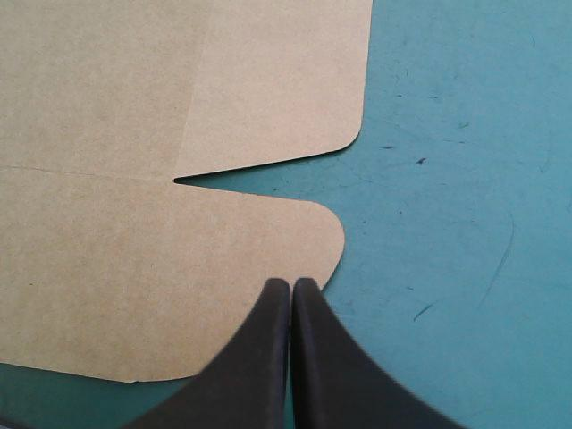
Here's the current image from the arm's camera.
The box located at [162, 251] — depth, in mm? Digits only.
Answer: 227
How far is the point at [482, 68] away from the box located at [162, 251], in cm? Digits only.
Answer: 21
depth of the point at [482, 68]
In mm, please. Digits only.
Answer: 258
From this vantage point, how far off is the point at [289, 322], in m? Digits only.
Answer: 0.10
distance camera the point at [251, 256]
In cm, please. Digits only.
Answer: 22
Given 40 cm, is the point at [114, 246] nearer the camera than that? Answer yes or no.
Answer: Yes
